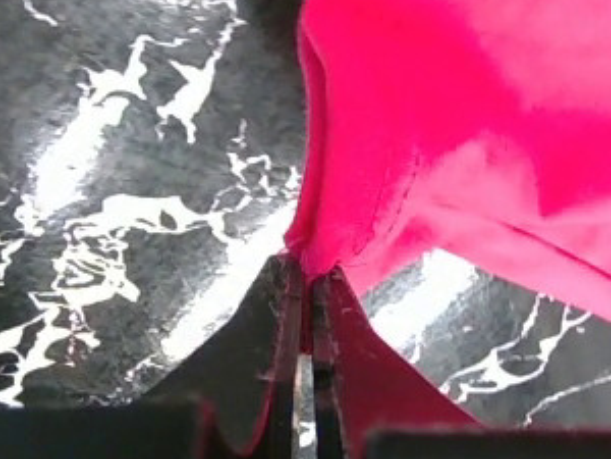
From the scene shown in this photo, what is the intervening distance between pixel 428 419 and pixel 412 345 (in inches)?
7.14

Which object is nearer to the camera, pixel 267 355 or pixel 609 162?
pixel 267 355

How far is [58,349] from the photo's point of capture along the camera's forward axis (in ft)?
0.779

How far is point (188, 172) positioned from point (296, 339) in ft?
0.283

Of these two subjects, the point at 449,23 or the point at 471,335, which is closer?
the point at 449,23

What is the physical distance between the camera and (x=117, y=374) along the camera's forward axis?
0.250 metres

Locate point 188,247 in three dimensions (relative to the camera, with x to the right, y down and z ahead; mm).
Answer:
(-30, 5, 208)

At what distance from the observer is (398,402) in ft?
0.270

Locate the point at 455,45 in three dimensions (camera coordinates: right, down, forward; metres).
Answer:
(0.031, -0.038, 0.164)

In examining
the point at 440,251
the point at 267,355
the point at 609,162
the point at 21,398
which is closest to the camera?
the point at 267,355

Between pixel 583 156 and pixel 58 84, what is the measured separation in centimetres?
12.2

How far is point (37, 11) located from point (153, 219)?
0.208 ft

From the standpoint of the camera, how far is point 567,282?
0.227 metres

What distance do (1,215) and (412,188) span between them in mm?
98

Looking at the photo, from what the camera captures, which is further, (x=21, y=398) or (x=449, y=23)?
(x=21, y=398)

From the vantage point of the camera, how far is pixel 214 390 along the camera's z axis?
0.085 meters

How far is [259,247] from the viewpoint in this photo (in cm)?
21.1

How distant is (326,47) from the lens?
155 mm

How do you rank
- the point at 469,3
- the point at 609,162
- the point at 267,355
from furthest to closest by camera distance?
the point at 609,162
the point at 469,3
the point at 267,355

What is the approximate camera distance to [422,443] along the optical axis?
0.130 feet

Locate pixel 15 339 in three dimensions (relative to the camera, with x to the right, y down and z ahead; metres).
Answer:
(-0.083, 0.031, 0.231)

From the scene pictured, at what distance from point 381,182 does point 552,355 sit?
0.427ft

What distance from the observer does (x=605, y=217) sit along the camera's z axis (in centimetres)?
20.5
